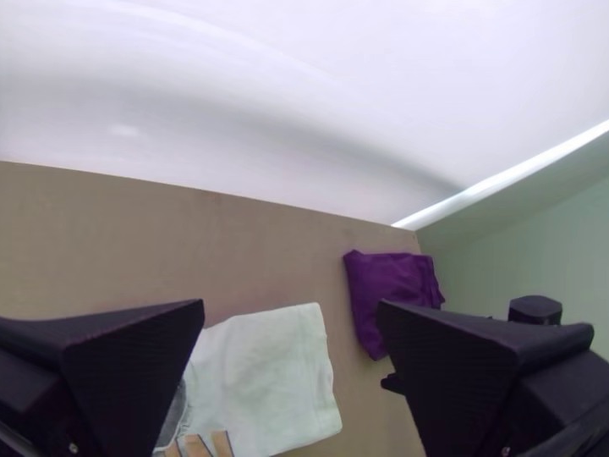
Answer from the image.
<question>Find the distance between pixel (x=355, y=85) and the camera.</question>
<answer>15.4 inches</answer>
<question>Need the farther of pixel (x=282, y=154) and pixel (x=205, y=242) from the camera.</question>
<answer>pixel (x=282, y=154)</answer>
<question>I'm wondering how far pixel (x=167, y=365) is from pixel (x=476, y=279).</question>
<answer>79.7 inches</answer>
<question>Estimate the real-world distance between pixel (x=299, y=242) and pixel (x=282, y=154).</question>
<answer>6.4 inches</answer>
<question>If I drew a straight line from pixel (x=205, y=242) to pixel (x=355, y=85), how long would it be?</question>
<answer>12.6 inches</answer>
